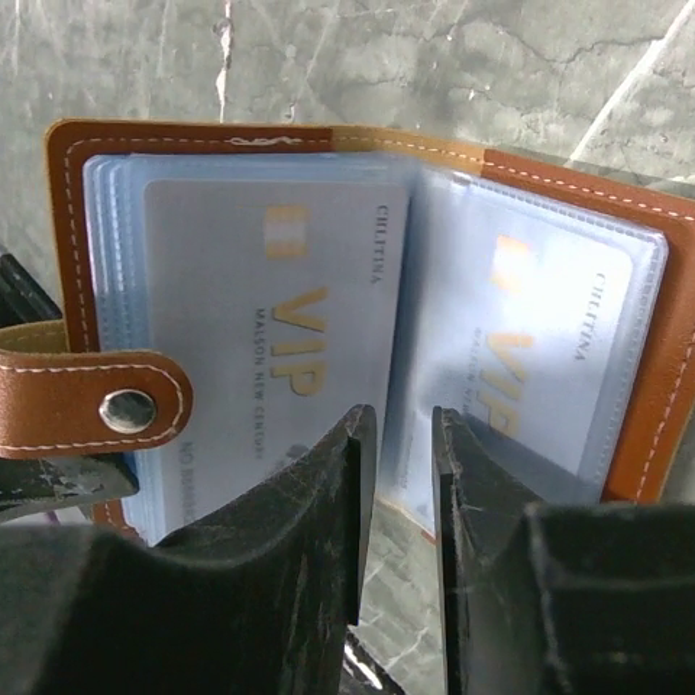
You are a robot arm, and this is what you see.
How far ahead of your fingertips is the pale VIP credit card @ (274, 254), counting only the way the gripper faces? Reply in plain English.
Along the tool axis, the pale VIP credit card @ (274, 254) sits beyond the tool tip by 15 millimeters.

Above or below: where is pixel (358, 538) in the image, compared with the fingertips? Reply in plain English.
Pixel (358, 538) appears below the fingertips in the image.

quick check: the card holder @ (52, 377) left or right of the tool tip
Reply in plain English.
To grasp the card holder @ (52, 377), the jaws have to slide left.

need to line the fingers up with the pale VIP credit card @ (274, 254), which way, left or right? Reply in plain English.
To line up with the pale VIP credit card @ (274, 254), the gripper must shift left.

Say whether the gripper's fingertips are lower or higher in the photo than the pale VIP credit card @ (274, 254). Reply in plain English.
The gripper's fingertips are lower in the photo.

